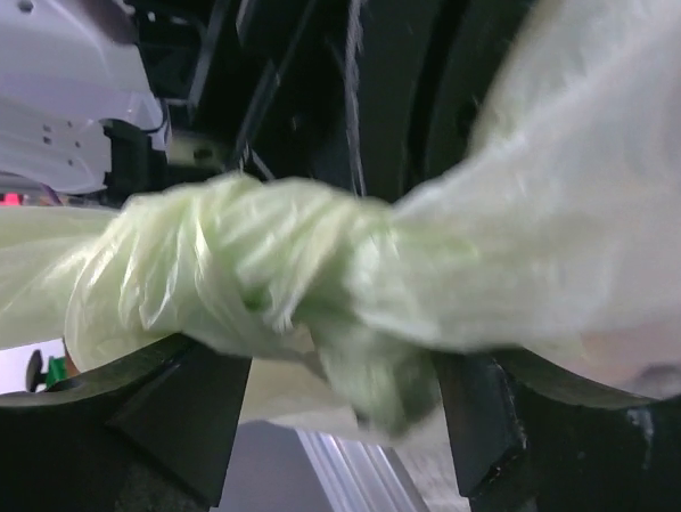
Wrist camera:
1. Measure the straight-line distance from the spot at pixel <254, 83> to the spot at pixel <234, 389>. (in cm)
8.4 cm
2. Measure the straight-line distance from the spot at pixel <97, 71> to the spot at pixel <230, 228>. (in cm)
17.0 cm
3. Measure the straight-line distance from the spot at pixel <424, 253> to the spot at pixel <23, 151>. (in cm)
39.7 cm
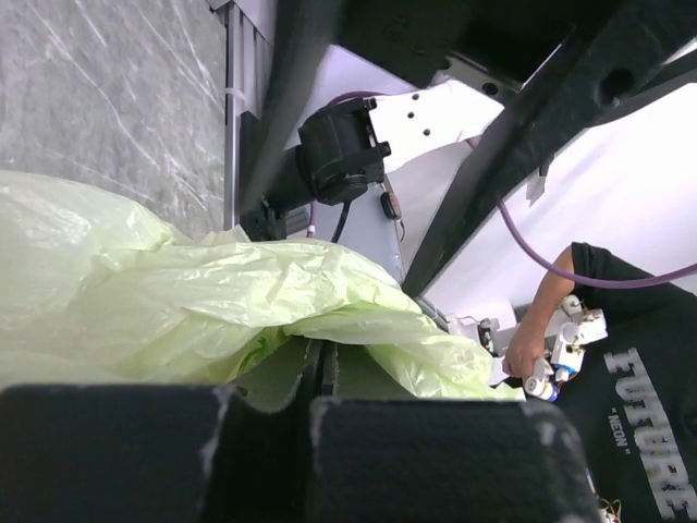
4. Measure the straight-line distance from the spot at pixel <581, 95> to the spot at pixel <572, 233>. (in cm)
148.3 cm
5. Measure the straight-line distance from the spot at pixel <464, 490> to the spot at pixel <485, 68>. (in cm)
15.0 cm
6. Measure the straight-line distance from the spot at pixel <494, 51> to the spot at pixel <208, 357>. (in cm)
13.1 cm
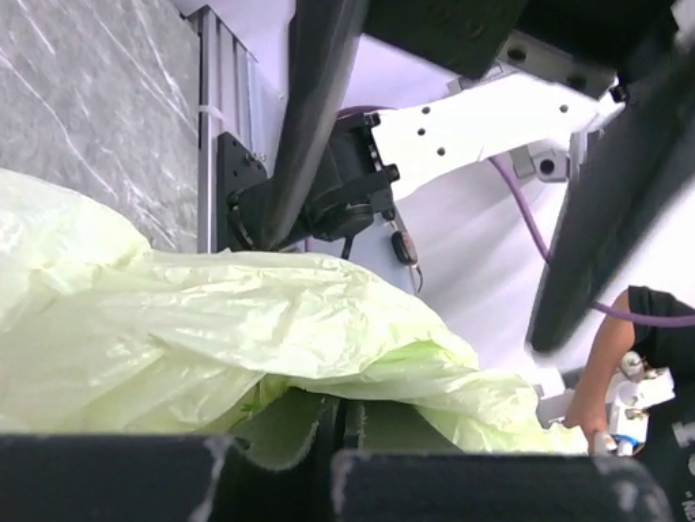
7. Measure the straight-line distance from the spot at pixel <497, 427> to the spot at pixel <493, 403>. (in cm)
0.5 cm
8. Measure the straight-line distance from the spot at pixel <361, 298> to the spot at pixel <328, 0>. (in cm)
6.0 cm
9. Measure the straight-line distance from the spot at pixel <660, 446> to the spot at pixel <177, 23>. (in cm)
96.6 cm
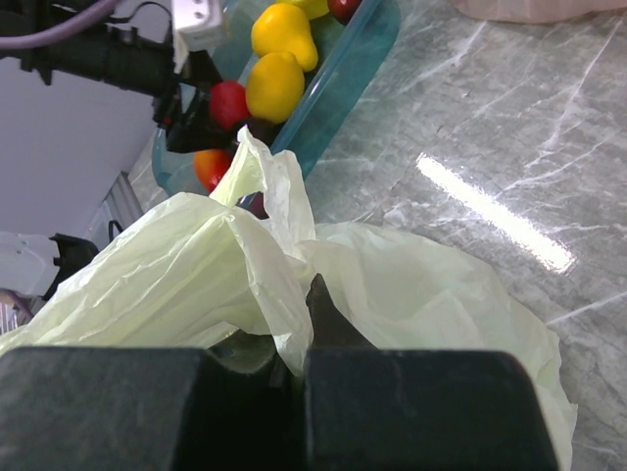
10. Measure the straight-line distance from the spot at pixel <269, 18> to the spot at pixel <550, 366>. (in cm)
45.1 cm
11. Measure the straight-line distance from the spot at pixel <84, 234> to the spot at pixel <544, 205>. (in cm)
83.9 cm
12. Measure the straight-line distance from the spot at pixel <510, 314> to the spot at pixel <241, 187>. (in cm)
22.4 cm
